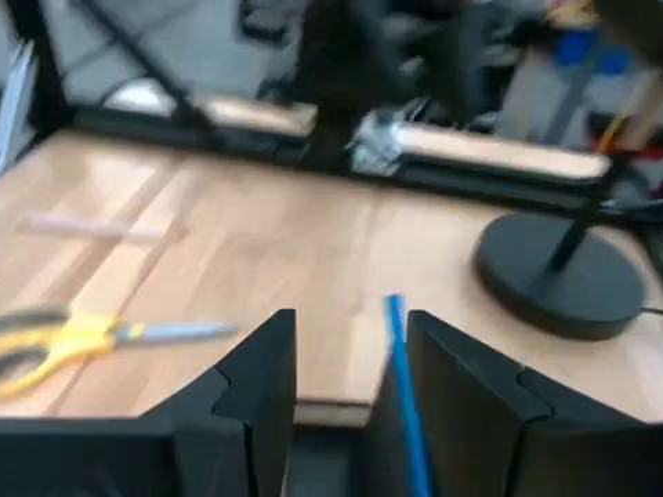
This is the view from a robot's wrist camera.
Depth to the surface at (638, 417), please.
Its depth is about 343 millimeters.
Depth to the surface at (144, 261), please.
Its depth is about 406 millimeters.
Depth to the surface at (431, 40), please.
Its depth is about 264 millimeters.
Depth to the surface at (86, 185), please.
Its depth is about 486 millimeters.
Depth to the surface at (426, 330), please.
Its depth is about 93 millimeters.
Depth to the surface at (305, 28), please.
Its depth is about 261 millimeters.
